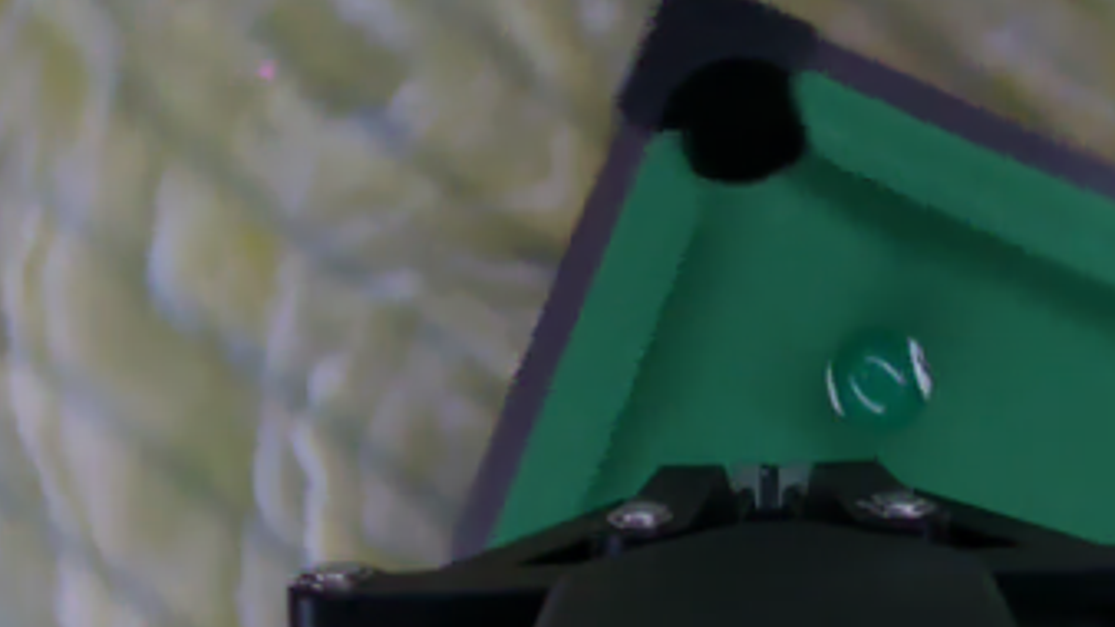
<question>Width across the pool ball at [875, 367], please.</question>
<answer>26 millimeters.</answer>
<question>Estimate how far from the lens the pool ball at [875, 367] is.</question>
<answer>383 millimeters.</answer>
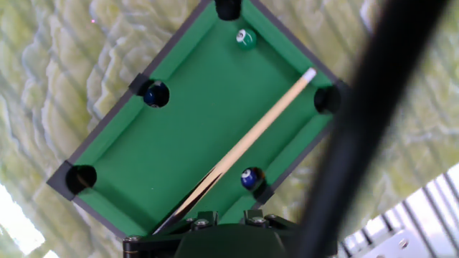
<question>Width across the blue ball at [249, 178], please.</question>
<answer>25 millimeters.</answer>
<question>Estimate how far from the lens the pool ball at [246, 38] is.</question>
<answer>400 millimeters.</answer>
